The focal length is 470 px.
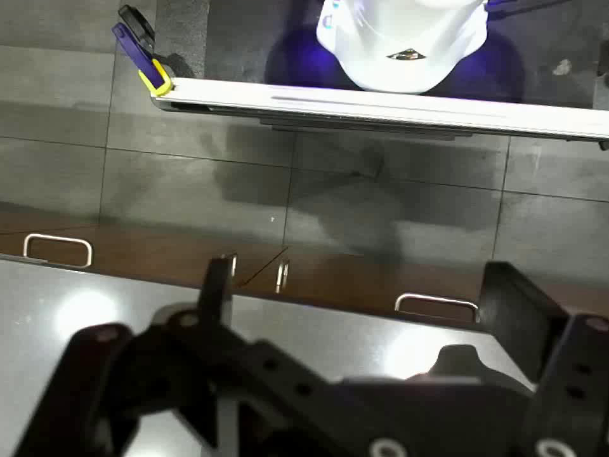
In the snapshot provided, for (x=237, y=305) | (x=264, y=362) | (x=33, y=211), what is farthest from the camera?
(x=33, y=211)

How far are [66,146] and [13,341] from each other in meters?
1.029

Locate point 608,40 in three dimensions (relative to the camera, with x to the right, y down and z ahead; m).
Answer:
(0.335, -0.208, 0.540)

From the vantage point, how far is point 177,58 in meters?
0.582

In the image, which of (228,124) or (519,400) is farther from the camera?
(228,124)

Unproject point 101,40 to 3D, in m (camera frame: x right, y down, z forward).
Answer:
(-0.616, -0.573, 1.379)

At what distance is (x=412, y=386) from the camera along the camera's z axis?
3.84 inches

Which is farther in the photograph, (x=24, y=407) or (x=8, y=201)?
(x=8, y=201)

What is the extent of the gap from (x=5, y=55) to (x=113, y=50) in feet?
1.191

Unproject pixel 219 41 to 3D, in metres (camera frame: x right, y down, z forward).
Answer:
(-0.107, -0.235, 0.579)

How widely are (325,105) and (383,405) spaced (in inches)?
19.32

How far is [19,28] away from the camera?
4.591ft

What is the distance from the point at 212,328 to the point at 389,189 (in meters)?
1.255

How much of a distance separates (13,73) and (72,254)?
1103 mm

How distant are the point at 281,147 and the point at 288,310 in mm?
911

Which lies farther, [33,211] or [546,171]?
[33,211]

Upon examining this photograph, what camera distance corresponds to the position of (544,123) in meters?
0.522

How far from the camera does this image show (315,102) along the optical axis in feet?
1.795

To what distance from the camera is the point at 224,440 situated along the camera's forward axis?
0.321ft

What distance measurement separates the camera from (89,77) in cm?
138.5

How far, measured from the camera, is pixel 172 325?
11.1 cm

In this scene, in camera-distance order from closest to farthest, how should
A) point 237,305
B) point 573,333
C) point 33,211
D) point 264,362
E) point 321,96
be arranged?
point 264,362 → point 573,333 → point 237,305 → point 321,96 → point 33,211

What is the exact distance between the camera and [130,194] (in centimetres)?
138.1
